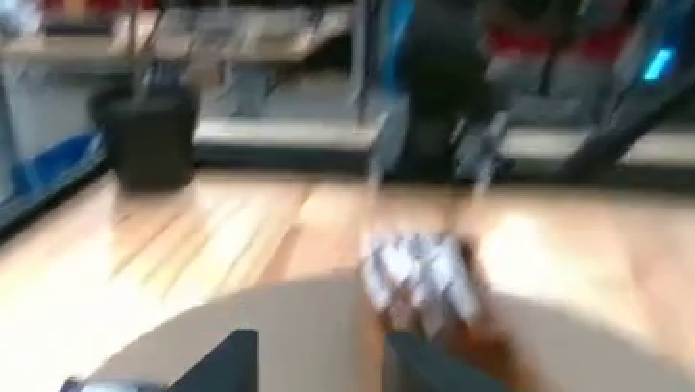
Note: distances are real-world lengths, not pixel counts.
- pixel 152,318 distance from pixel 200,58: 1616 mm
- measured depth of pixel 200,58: 1927 mm
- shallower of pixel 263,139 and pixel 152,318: Pixel 152,318
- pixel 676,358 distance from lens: 400 mm
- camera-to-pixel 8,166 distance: 2697 mm
